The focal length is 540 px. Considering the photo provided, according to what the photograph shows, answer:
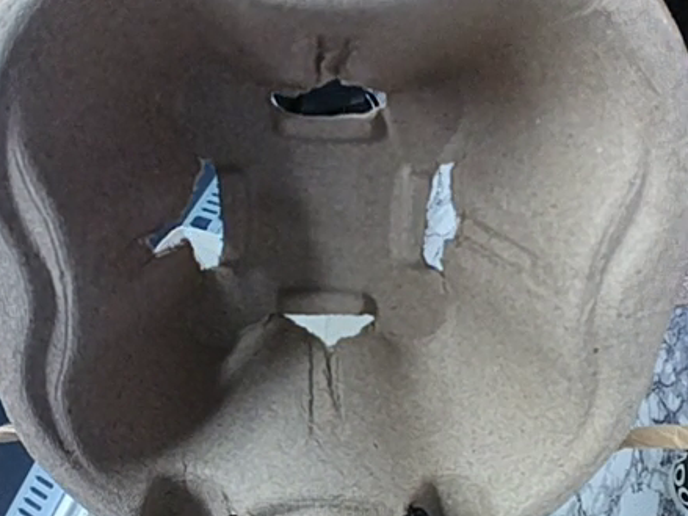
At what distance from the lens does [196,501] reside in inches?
3.42

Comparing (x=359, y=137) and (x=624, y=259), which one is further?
(x=359, y=137)

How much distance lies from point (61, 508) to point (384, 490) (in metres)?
0.388

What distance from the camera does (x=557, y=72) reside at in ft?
0.238

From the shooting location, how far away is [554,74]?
73mm

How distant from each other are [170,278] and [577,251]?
0.237 feet

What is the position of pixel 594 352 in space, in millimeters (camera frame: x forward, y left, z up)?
(76, -38, -14)

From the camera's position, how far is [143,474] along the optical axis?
0.271 feet

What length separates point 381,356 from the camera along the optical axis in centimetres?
11.3

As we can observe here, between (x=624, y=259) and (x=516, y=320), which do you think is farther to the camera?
(x=516, y=320)

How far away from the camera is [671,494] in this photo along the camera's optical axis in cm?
39.2

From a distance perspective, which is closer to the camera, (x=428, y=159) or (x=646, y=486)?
(x=428, y=159)

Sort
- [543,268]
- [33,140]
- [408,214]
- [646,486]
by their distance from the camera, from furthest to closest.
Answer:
[646,486]
[408,214]
[543,268]
[33,140]

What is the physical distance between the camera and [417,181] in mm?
105

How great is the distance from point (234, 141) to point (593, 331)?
0.072 metres

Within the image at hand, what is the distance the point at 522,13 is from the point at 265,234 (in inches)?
2.62

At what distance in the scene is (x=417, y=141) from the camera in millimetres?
101

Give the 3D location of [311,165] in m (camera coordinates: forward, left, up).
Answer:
(0.105, 0.006, 0.018)

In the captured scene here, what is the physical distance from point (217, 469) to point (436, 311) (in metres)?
0.057

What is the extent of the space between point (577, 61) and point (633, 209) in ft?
0.073

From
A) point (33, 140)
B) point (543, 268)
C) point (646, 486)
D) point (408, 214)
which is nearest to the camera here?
point (33, 140)

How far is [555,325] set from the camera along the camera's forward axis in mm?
82

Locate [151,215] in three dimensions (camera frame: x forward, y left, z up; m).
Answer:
(0.092, 0.034, 0.008)
